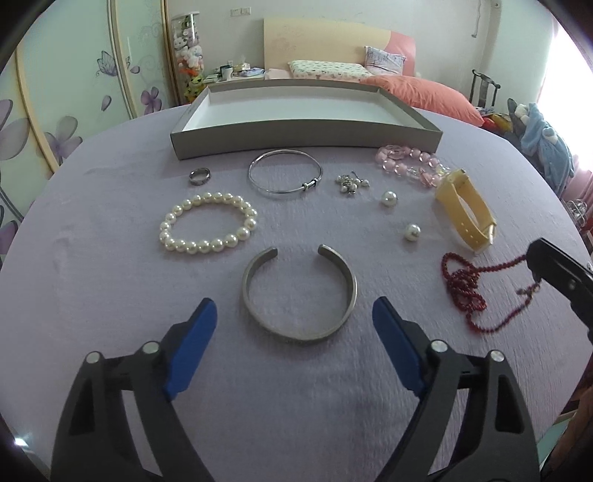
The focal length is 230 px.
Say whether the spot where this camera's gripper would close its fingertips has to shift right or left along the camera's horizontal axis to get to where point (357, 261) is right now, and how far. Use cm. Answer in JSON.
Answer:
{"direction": "right", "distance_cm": 4.1}

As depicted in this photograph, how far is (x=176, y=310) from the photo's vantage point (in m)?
0.123

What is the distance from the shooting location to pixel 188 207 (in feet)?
0.562

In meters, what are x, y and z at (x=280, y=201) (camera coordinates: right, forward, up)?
(-0.012, 0.181, 0.032)

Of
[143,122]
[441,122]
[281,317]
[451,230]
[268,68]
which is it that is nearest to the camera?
[281,317]

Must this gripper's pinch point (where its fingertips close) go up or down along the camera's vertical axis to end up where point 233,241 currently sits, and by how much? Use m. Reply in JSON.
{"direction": "up", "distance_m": 0.035}

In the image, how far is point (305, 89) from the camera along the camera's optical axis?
1.130ft

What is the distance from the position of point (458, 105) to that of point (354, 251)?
1378mm

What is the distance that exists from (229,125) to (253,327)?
0.186 m

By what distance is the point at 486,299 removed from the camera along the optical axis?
0.422 ft

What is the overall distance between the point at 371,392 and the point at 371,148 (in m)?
0.243

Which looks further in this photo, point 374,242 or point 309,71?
point 309,71

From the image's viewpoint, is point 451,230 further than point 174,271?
Yes

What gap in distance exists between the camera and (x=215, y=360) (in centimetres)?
10.7

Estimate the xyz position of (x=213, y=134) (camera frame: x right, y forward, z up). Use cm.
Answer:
(-8.3, 20.2, 10.9)

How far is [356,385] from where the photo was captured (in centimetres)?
10.1

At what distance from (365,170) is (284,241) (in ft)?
0.390

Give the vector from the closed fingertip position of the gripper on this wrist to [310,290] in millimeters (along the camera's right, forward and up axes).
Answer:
(9, 5, 6)

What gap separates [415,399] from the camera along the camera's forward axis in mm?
93

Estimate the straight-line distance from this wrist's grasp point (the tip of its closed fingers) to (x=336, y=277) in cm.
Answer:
3.1

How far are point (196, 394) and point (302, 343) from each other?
67mm

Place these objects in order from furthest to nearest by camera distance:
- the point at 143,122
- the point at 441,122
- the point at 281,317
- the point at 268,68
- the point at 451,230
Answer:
the point at 268,68
the point at 441,122
the point at 143,122
the point at 451,230
the point at 281,317

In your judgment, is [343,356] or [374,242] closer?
[343,356]

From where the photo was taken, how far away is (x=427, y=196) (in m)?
0.195

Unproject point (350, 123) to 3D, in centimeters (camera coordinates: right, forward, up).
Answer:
(5.7, 21.1, 12.4)

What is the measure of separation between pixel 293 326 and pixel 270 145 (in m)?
0.183

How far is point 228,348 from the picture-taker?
11.2 centimetres
